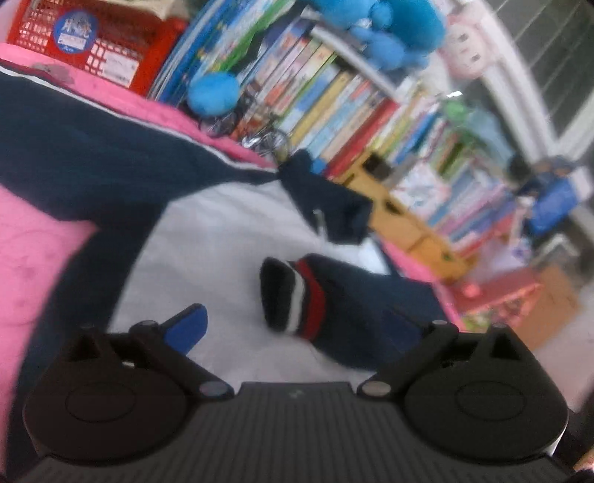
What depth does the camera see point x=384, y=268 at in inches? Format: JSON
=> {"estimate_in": 16.3}
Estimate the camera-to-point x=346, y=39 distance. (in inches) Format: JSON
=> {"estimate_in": 13.7}
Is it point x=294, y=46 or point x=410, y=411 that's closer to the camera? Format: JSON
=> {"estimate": "point x=410, y=411"}
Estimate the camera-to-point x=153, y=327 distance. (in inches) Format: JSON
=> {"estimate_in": 3.5}
